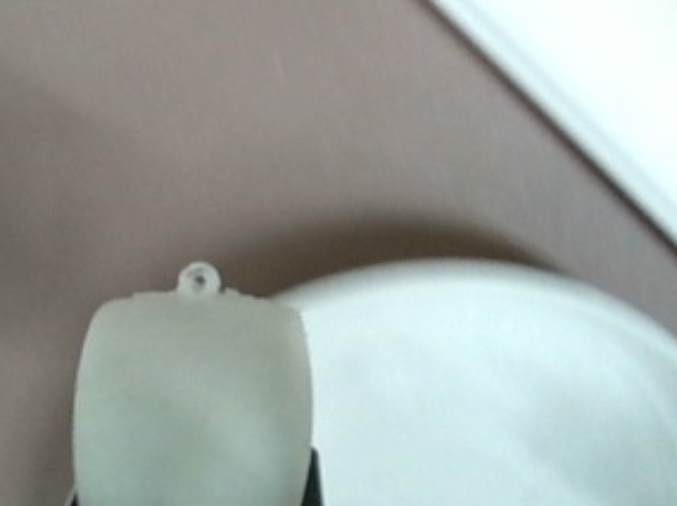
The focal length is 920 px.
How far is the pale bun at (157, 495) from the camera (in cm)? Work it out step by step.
True size ~ 3.2 cm
Endpoints: (74, 495), (302, 495)
Apparent size = 302 - 74 = 228 px
Depth = focal length * true size / apparent size = 920 * 3.2 / 228 = 12.9 cm
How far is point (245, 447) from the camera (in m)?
0.126
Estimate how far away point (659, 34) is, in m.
0.232
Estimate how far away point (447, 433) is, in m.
0.255
